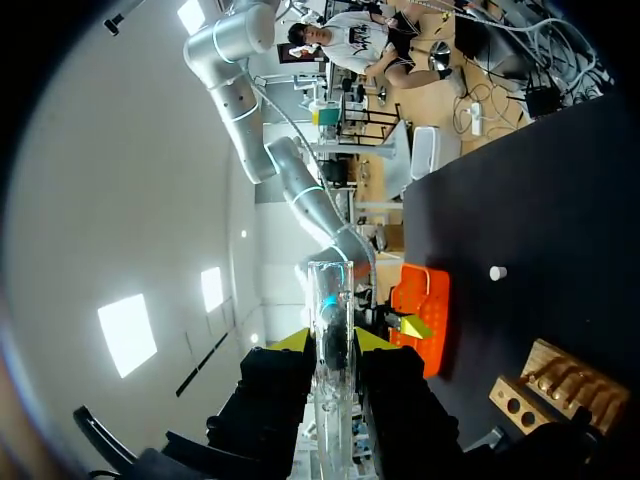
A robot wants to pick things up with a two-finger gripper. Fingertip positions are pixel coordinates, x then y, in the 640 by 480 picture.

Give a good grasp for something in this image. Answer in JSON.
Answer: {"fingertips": [[500, 259], [502, 285]]}

